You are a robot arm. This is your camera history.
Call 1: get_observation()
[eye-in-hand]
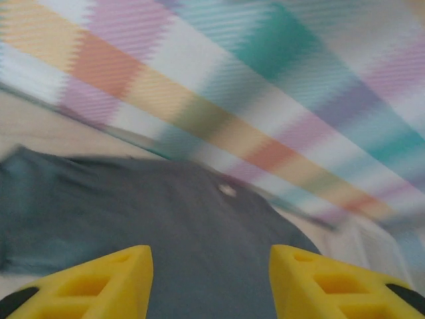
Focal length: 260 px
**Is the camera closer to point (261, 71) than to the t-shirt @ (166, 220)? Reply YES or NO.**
YES

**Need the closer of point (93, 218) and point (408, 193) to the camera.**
point (93, 218)

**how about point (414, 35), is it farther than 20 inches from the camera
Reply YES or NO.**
NO

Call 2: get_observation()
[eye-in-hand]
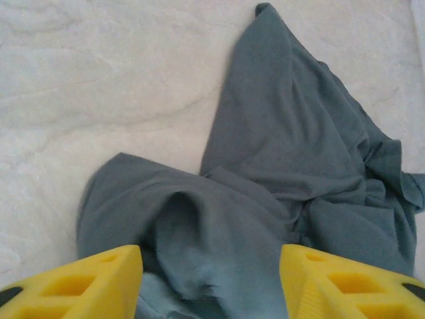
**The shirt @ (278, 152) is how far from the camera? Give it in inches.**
13.1 inches

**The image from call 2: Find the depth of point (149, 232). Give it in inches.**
8.7 inches

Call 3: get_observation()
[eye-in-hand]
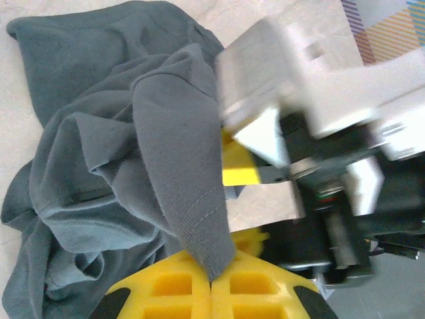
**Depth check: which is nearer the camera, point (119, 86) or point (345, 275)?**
point (345, 275)

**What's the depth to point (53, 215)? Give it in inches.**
8.5 inches

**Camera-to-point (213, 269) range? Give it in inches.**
2.8 inches

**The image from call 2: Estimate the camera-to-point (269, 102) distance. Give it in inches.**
13.3 inches

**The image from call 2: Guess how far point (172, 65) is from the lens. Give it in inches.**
12.2 inches

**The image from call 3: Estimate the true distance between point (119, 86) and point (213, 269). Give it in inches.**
9.9 inches

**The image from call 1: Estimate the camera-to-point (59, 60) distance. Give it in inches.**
14.8 inches

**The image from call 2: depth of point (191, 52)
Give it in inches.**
12.7 inches

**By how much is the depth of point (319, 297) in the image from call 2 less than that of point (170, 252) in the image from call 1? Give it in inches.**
15.0 inches

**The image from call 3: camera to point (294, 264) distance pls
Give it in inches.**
4.4 inches

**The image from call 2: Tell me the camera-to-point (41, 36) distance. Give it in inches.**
10.2 inches

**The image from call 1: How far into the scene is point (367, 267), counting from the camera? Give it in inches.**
23.7 inches

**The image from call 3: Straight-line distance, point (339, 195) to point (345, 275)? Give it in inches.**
1.4 inches

